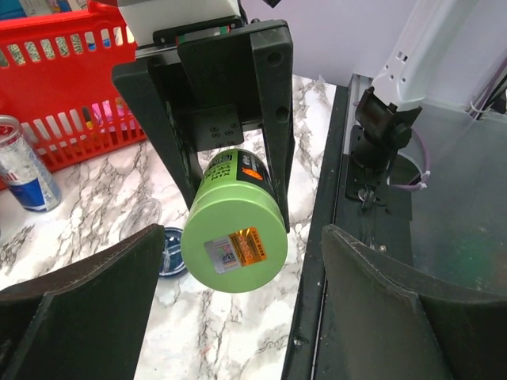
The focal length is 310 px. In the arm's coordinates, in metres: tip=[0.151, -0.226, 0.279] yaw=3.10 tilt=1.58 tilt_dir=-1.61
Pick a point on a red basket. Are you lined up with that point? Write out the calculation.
Red basket: pixel (57, 89)
Spot straight below the gripper: (242, 232)
Offset right in the image ≈ -0.236 m
Offset up in the image ≈ 0.269 m
Image right, in the arm's axes = (cos(yaw), sin(yaw)) = (cos(3.10), sin(3.10)) = (-0.999, 0.042)
Image up, in the arm's axes = (-sin(yaw), cos(yaw)) = (-0.042, -0.999)
Move = offset right × image right + offset up × image up = -0.236 × (-0.999, 0.042) + 0.269 × (-0.042, -0.999) = (0.224, -0.279) m
Goal = tip + move = (0.151, -0.226) + (0.224, -0.279) = (0.375, -0.505) m
Length of the move = √(0.224² + (-0.279)²) = 0.358 m
Lined up (within 0.02 m)? 0.358 ≥ 0.02, so no
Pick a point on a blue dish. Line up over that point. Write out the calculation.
Blue dish: pixel (171, 267)
Spot straight below the gripper: (242, 232)
Offset right in the image ≈ -0.082 m
Offset up in the image ≈ 0.108 m (measured parallel to the ground, though from here the point appears below the landing spot)
Image right, in the arm's axes = (cos(yaw), sin(yaw)) = (cos(3.10), sin(3.10)) = (-0.999, 0.042)
Image up, in the arm's axes = (-sin(yaw), cos(yaw)) = (-0.042, -0.999)
Move = offset right × image right + offset up × image up = -0.082 × (-0.999, 0.042) + 0.108 × (-0.042, -0.999) = (0.077, -0.111) m
Goal = tip + move = (0.151, -0.226) + (0.077, -0.111) = (0.228, -0.337) m
Length of the move = √(0.077² + (-0.111)²) = 0.135 m
Lined up to begin with (within 0.02 m)? 0.135 ≥ 0.02, so no
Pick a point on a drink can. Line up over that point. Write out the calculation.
Drink can: pixel (25, 174)
Spot straight below the gripper: (242, 232)
Offset right in the image ≈ -0.267 m
Offset up in the image ≈ 0.184 m
Image right, in the arm's axes = (cos(yaw), sin(yaw)) = (cos(3.10), sin(3.10)) = (-0.999, 0.042)
Image up, in the arm's axes = (-sin(yaw), cos(yaw)) = (-0.042, -0.999)
Move = offset right × image right + offset up × image up = -0.267 × (-0.999, 0.042) + 0.184 × (-0.042, -0.999) = (0.259, -0.195) m
Goal = tip + move = (0.151, -0.226) + (0.259, -0.195) = (0.410, -0.421) m
Length of the move = √(0.259² + (-0.195)²) = 0.324 m
Lined up to begin with (within 0.02 m)? 0.324 ≥ 0.02, so no
